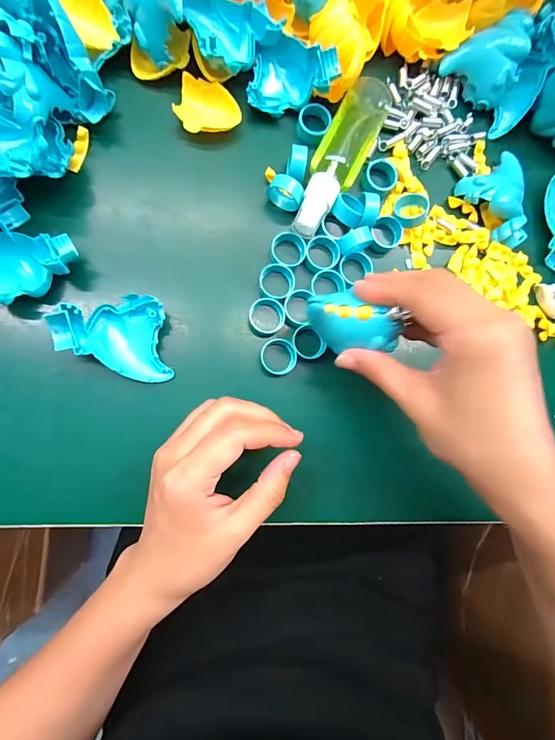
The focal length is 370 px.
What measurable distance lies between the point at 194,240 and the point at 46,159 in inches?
3.89

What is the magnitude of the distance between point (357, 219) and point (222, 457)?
0.640 ft

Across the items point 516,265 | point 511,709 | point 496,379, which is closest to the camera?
point 496,379

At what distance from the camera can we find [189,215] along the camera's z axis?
0.909 feet

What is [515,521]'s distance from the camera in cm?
18.2

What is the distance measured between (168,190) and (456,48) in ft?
0.80

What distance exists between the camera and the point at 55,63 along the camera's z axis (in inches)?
9.55

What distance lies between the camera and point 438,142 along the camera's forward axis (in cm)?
30.1

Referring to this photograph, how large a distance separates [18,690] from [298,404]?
26.0 centimetres

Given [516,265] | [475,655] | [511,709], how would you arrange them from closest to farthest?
[516,265]
[511,709]
[475,655]

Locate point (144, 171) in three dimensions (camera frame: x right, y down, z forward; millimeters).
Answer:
(-98, -145, 275)

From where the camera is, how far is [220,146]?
285 mm

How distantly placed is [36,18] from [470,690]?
77.1cm

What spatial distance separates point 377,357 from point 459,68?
25.6 centimetres

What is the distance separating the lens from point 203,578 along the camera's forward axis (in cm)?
21.2

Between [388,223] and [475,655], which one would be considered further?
[475,655]

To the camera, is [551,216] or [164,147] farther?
[551,216]

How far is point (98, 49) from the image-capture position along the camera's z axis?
262mm

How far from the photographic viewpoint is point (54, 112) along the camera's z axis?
248 mm

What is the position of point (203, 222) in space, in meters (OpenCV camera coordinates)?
(-0.055, -0.110, 0.279)

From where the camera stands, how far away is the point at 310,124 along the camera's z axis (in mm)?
297

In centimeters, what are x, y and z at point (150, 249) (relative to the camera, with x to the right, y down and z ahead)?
(-9.1, -8.6, 26.8)

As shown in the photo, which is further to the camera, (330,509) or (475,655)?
(475,655)
